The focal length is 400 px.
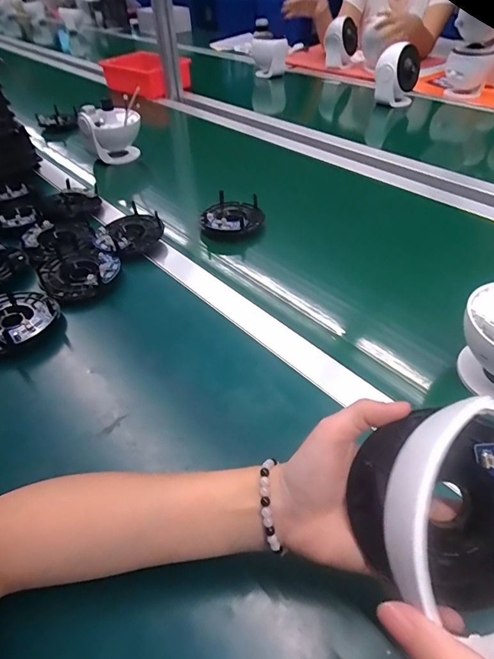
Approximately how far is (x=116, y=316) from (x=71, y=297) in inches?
2.54

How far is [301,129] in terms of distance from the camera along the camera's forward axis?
3.972 feet

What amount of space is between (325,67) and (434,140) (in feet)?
1.498

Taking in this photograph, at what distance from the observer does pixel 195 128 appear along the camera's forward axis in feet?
4.045

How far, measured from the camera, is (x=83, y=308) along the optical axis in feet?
1.654

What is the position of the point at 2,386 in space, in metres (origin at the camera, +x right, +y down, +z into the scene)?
(-0.259, 0.060, 0.429)

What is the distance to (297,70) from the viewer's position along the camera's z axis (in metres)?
1.320

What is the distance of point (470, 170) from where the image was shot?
1572 millimetres

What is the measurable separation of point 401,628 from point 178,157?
131.5 centimetres

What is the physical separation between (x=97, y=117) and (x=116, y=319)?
0.533 m

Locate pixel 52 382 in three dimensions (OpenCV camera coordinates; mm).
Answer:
(-206, 57, 429)

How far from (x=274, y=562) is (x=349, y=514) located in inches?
3.76

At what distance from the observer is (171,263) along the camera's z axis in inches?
55.10

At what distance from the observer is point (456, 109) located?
109.4cm

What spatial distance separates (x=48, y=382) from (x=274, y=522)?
0.991 feet

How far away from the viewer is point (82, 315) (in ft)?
1.640

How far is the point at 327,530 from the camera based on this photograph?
0.239 metres

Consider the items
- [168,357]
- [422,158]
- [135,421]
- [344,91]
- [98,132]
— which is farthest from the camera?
[344,91]

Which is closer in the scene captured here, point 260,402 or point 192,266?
point 260,402

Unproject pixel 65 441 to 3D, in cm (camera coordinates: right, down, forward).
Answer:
(-17.0, 10.5, 37.9)

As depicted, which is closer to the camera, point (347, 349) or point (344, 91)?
point (347, 349)

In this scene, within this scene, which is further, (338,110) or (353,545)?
(338,110)

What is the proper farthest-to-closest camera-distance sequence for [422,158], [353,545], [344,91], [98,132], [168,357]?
[344,91], [422,158], [98,132], [168,357], [353,545]
